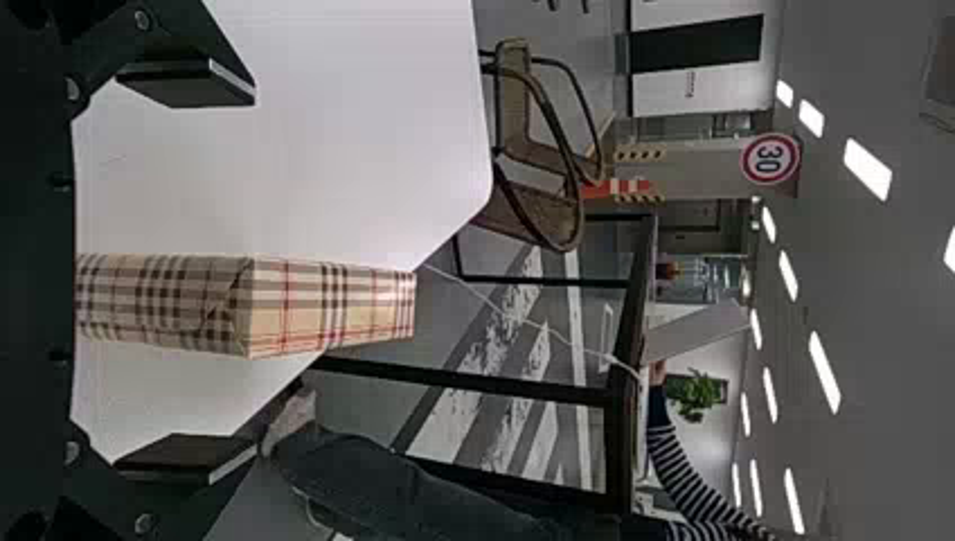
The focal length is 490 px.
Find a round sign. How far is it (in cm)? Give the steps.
Position in the image: (771, 161)
Opposite edges: (771, 134), (771, 183)
Apparent size = 183 - 134 = 49 px
Actual size ≈ 42.8 cm
Distance from the camera = focal length × actual size / apparent size = 490 × 42.8 / 49 = 428.0 cm
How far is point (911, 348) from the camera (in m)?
3.672
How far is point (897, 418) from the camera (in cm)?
388.6
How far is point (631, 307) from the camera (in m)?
1.317
